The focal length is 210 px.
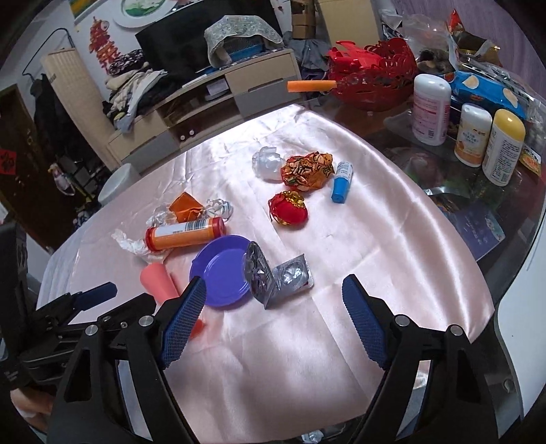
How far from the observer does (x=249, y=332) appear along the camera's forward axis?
0.539 ft

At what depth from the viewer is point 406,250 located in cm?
16.0

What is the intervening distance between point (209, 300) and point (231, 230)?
0.09 metres

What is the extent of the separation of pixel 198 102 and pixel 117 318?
158.9 centimetres

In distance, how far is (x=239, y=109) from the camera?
1.31 meters

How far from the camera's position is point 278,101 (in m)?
1.31

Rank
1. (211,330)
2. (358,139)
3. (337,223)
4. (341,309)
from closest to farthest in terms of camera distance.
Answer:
(341,309), (211,330), (337,223), (358,139)

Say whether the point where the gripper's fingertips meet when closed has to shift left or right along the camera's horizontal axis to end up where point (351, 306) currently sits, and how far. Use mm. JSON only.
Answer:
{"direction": "right", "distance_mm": 41}

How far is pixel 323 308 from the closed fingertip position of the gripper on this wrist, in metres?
0.06

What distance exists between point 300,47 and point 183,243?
5.310 feet

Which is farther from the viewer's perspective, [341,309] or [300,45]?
[300,45]

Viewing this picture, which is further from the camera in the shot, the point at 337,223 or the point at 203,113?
the point at 203,113

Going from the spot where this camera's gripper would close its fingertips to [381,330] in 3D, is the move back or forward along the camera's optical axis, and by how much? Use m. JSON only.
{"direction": "back", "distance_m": 0.064}

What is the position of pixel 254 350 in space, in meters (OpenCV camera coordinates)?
(-0.015, 0.105, 0.153)

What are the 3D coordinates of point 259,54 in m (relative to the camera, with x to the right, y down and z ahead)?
(-0.088, -1.164, 1.085)

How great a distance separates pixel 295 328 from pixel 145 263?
228mm

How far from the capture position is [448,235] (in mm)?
137

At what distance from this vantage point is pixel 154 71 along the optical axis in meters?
1.07

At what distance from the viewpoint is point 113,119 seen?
1.19 meters

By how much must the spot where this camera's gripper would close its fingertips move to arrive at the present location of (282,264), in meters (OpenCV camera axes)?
(0.008, 0.000, 0.062)

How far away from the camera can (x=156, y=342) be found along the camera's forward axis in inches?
2.44

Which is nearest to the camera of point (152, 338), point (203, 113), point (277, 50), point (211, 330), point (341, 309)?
point (152, 338)

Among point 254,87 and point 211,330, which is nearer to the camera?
point 211,330

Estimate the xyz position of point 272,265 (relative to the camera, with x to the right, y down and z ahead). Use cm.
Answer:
(0.0, 3.9, 20.0)

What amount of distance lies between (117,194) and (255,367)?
1.29m

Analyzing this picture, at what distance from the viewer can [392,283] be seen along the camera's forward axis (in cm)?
15.0

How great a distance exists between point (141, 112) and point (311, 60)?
4.060ft
